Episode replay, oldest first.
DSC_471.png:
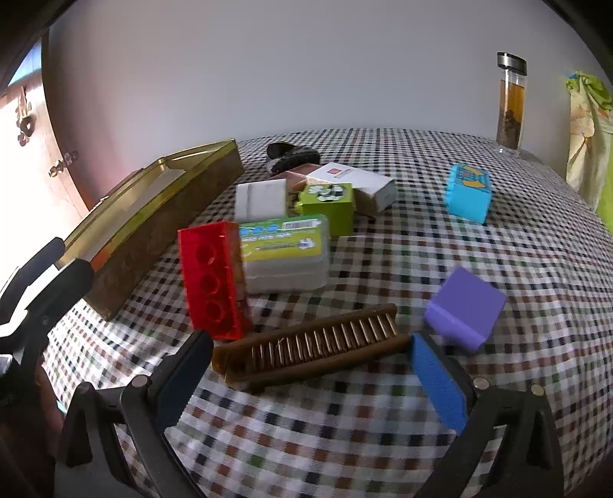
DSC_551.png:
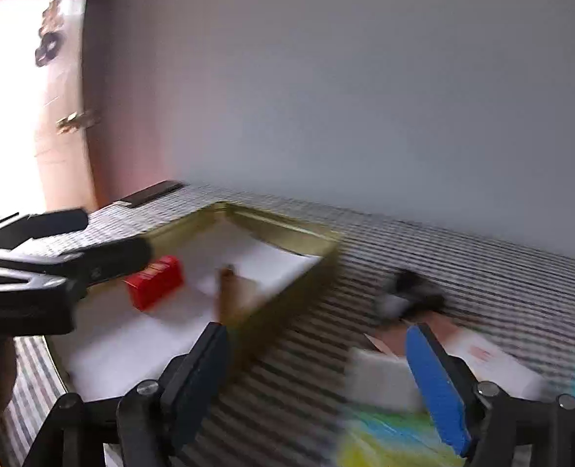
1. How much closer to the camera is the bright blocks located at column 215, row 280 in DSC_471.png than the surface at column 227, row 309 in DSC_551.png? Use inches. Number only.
6.1
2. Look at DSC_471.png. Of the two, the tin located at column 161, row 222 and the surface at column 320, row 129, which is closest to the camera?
tin located at column 161, row 222
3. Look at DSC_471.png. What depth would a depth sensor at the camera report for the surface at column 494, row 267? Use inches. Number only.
5.2
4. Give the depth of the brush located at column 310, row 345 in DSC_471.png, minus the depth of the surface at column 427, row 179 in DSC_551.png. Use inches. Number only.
-13.0
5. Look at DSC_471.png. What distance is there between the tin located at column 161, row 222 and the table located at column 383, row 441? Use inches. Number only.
9.6
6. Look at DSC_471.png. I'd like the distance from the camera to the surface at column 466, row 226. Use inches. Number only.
6.6
